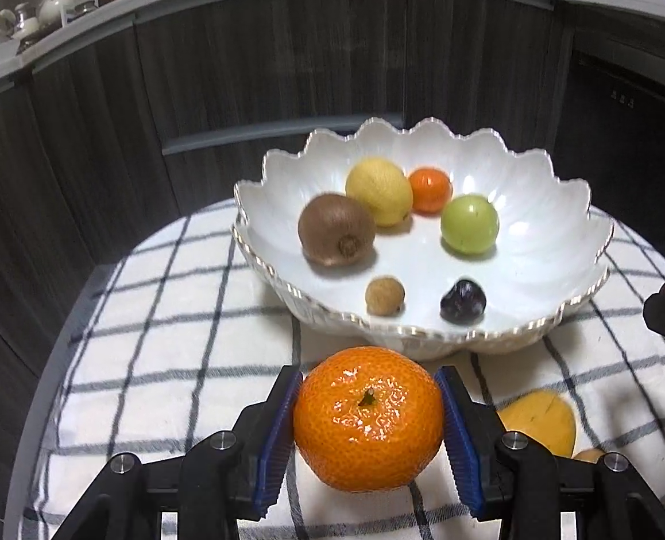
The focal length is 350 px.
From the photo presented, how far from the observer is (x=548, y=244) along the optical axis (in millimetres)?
256

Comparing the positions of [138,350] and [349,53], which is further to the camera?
[349,53]

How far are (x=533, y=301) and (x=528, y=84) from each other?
0.739 m

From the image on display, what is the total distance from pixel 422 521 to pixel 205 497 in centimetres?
13.7

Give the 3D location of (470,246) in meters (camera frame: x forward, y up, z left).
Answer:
(0.262, 0.019, -0.108)

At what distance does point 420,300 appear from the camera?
0.807 ft

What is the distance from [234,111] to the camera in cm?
73.1

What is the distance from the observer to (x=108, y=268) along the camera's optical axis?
39.68 inches

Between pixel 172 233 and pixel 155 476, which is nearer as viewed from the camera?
pixel 155 476

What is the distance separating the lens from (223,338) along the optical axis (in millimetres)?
241

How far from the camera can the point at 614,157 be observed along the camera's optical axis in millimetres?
527

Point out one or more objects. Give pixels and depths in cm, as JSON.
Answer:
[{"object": "longan", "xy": [385, 296], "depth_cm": 22.4}, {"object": "green fruit", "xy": [470, 225], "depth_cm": 25.5}, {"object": "lemon", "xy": [379, 191], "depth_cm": 27.9}, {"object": "yellow mango", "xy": [542, 420], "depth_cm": 14.2}, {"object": "large orange mandarin", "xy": [370, 420], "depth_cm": 8.7}, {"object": "kiwi", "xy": [336, 237], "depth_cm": 24.7}]

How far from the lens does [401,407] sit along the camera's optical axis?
3.51 inches

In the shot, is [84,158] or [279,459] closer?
[279,459]

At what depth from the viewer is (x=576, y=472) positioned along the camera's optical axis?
0.057 metres

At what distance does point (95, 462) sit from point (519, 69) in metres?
0.977

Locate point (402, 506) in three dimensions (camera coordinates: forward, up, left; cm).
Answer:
(14.8, -12.0, -3.3)

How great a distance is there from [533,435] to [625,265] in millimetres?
248
